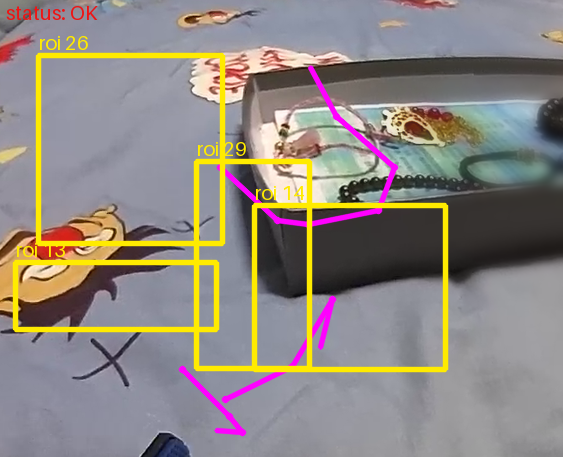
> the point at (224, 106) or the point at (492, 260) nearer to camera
the point at (492, 260)
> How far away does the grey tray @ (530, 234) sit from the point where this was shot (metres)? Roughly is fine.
approx. 0.18 m
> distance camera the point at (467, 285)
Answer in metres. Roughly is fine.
approx. 0.18 m
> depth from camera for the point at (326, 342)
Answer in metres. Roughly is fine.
approx. 0.16 m
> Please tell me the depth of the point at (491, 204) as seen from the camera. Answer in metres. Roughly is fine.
approx. 0.17 m
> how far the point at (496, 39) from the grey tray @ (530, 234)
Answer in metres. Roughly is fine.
approx. 0.45 m
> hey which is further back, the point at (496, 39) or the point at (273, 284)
the point at (496, 39)
